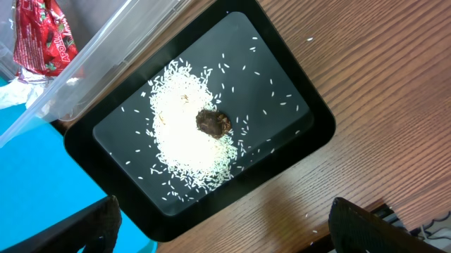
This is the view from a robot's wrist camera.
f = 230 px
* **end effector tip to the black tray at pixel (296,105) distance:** 8.3 inches
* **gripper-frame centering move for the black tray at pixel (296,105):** 3.4 inches right, 0.9 inches down
